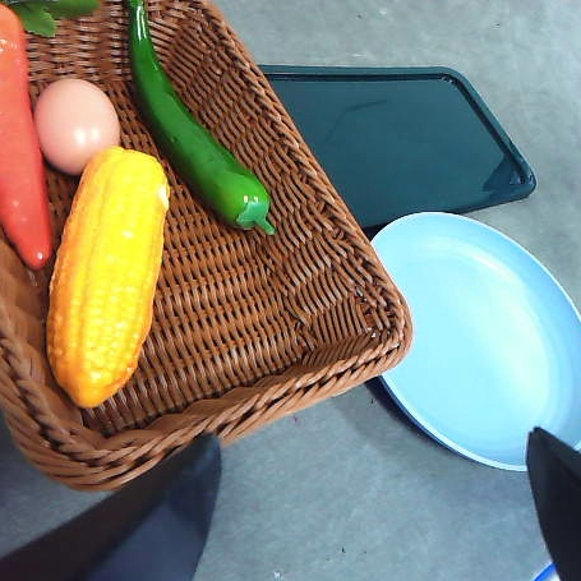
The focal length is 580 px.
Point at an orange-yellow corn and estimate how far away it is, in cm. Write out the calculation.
Pixel: (105, 275)
Edges: (84, 408), (125, 149)
Size in the image = √((125 − 84)² + (408 − 149)²) = 262 px
Physical size ≈ 13.1 cm
Depth = focal length × physical size ÷ size in the image = 580 × 13.1 ÷ 262 = 29.0 cm
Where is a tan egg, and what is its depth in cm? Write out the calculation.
Pixel: (77, 124)
Edges: (41, 146), (108, 97)
Size in the image = √((108 − 41)² + (146 − 97)²) = 83 px
Physical size ≈ 4.5 cm
Depth = focal length × physical size ÷ size in the image = 580 × 4.5 ÷ 83 = 31.4 cm
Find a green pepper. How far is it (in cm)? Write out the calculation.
Pixel: (194, 147)
Edges: (130, 42), (251, 227)
Size in the image = √((251 − 130)² + (227 − 42)²) = 221 px
Physical size ≈ 14.2 cm
Depth = focal length × physical size ÷ size in the image = 580 × 14.2 ÷ 221 = 37.3 cm
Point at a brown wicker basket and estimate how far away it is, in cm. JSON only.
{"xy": [263, 300], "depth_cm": 35.1}
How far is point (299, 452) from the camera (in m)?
0.32
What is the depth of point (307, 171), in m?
0.35
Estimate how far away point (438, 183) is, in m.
0.50
